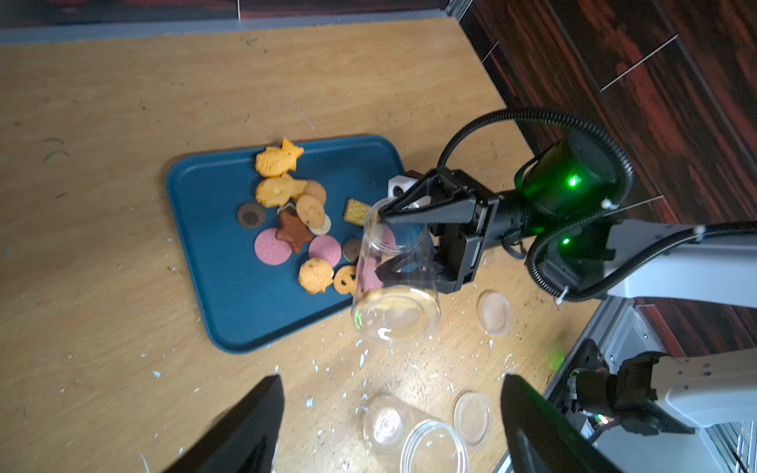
<question>Horizontal alignment with the blue tray at [229, 295] requires moving which way, left or right?</question>
<answer>left</answer>
<question>With 40 cm more along my pointing direction, would I still be short of the blue tray at [229, 295]? (Y/N)</question>
<answer>N.</answer>
